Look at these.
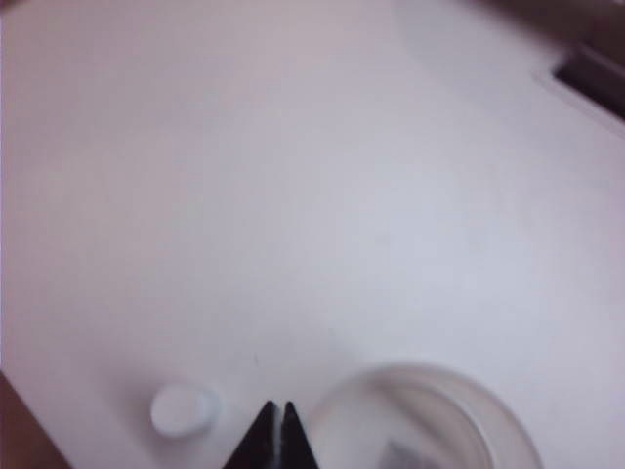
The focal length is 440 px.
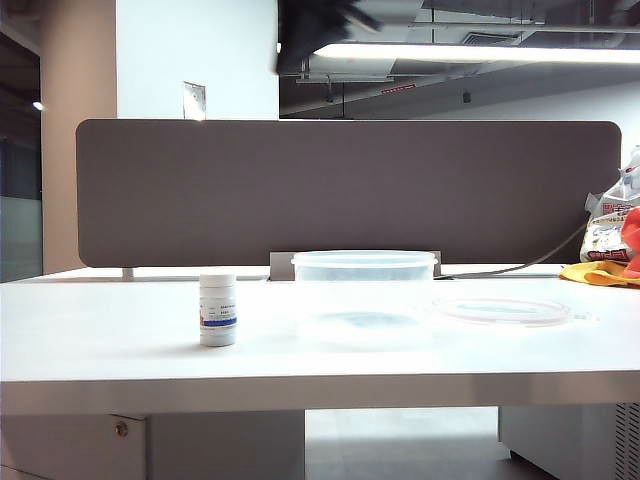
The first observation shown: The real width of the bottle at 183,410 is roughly fifty-four millimetres.
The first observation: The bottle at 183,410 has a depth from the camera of three hundred forty-six millimetres.
